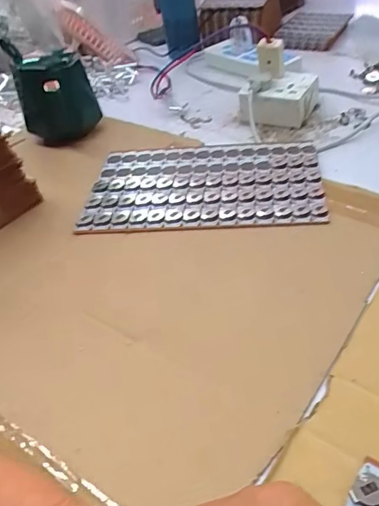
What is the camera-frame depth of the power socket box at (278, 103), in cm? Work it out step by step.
Edges: (238, 99), (318, 99)
Real size parallel to the image plane: about 11.0 cm
Size in the image = 318 - 238 = 80 px
Focal length: about 440 px
Depth = focal length * real size / size in the image = 440 * 11.0 / 80 = 60.5 cm
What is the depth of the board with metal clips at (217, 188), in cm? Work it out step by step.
Edges: (86, 201), (325, 191)
Real size parallel to the image plane: about 26.4 cm
Size in the image = sqrt((325 - 86)^2 + (201 - 191)^2) = 239 px
Depth = focal length * real size / size in the image = 440 * 26.4 / 239 = 48.6 cm
